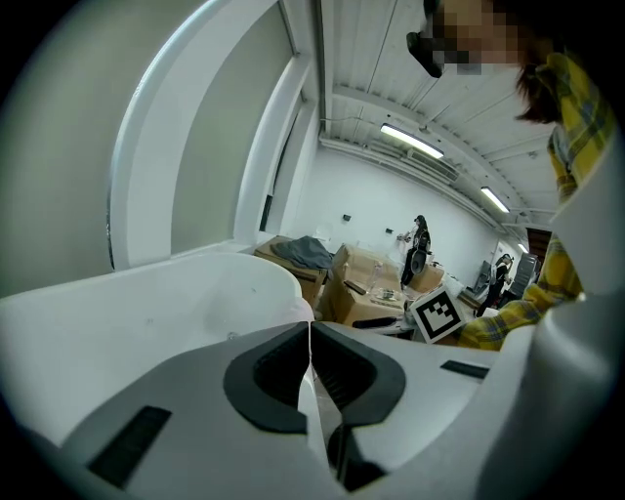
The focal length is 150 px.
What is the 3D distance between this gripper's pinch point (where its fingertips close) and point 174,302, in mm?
716

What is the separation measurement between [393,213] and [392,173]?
95.9cm

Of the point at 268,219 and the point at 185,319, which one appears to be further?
the point at 268,219

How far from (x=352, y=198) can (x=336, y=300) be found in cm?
278.7

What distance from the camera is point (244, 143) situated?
3.108 ft

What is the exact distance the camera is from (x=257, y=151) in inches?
43.21

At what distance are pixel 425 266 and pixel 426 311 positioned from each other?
3495 mm

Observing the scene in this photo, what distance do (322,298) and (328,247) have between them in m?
1.871

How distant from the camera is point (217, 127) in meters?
0.639

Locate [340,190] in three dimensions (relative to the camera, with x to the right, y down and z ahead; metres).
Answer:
(0.737, -1.405, 3.174)

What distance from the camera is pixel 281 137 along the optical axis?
1.102 metres

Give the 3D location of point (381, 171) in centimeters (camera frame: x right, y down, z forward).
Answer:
(170.6, -188.8, 296.7)

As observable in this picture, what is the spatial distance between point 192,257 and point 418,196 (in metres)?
4.255

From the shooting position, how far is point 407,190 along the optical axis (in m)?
2.987

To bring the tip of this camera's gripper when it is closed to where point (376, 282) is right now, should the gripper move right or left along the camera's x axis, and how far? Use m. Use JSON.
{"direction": "right", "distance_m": 0.550}

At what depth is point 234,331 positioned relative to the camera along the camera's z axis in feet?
2.380

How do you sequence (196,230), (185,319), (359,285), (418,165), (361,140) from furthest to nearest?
(361,140) → (418,165) → (359,285) → (196,230) → (185,319)

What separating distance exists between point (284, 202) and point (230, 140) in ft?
3.974

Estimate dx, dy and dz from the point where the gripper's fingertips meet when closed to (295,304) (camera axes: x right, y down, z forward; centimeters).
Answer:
(-5.2, 13.0, 39.2)

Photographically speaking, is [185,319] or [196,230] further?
[196,230]

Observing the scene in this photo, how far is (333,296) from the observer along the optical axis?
45.13 inches

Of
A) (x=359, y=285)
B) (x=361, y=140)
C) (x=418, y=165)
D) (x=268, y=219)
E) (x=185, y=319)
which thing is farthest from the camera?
(x=361, y=140)

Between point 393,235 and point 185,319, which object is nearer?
point 185,319

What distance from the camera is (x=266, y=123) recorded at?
1.031 metres

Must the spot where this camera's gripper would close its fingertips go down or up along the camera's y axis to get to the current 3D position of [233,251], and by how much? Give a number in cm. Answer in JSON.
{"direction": "up", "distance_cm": 6.0}

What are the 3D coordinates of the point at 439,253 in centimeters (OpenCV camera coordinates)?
(355.9, 2.9, 319.4)

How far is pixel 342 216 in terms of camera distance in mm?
3303
